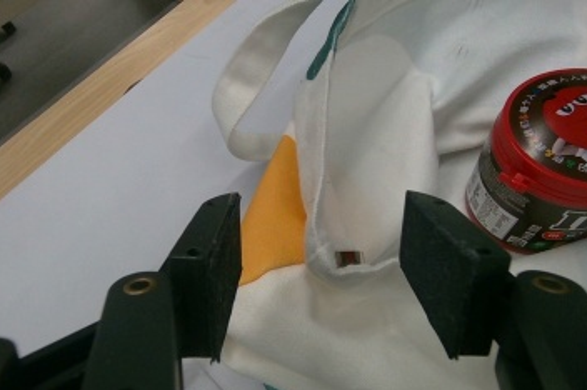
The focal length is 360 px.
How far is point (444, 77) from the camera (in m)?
0.220
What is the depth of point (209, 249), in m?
0.075
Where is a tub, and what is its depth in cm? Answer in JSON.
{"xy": [566, 159], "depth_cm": 14.2}
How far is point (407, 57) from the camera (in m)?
0.227
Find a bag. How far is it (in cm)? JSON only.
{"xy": [366, 125], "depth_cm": 21.3}
